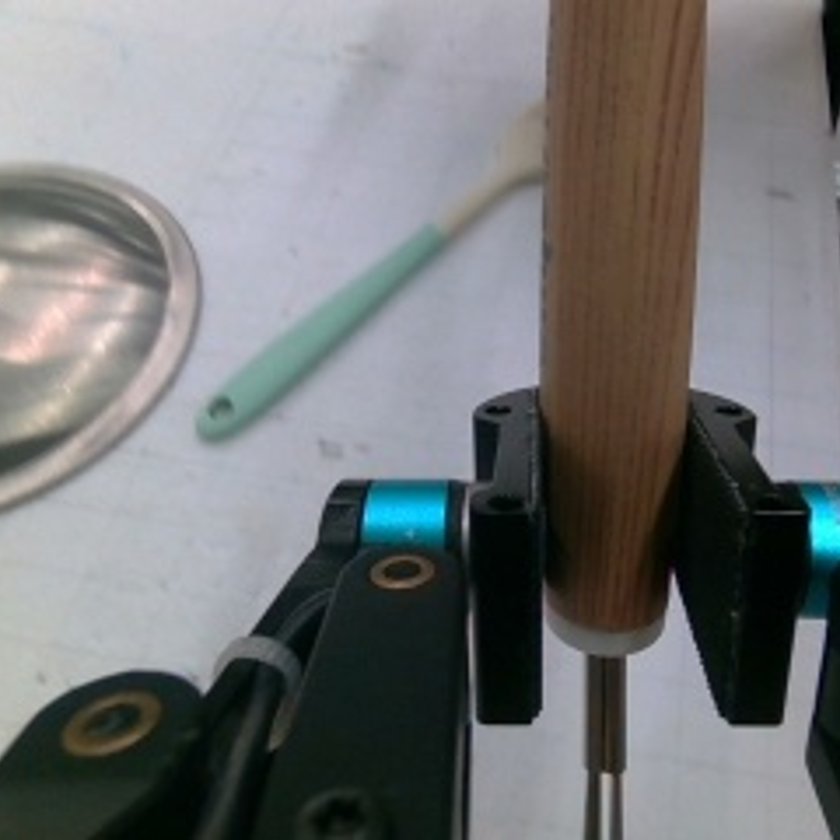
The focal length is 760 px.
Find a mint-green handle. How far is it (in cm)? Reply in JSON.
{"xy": [295, 351], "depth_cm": 24.7}
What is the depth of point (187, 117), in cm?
31.0
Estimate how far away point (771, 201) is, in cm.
30.0
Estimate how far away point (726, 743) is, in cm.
19.7
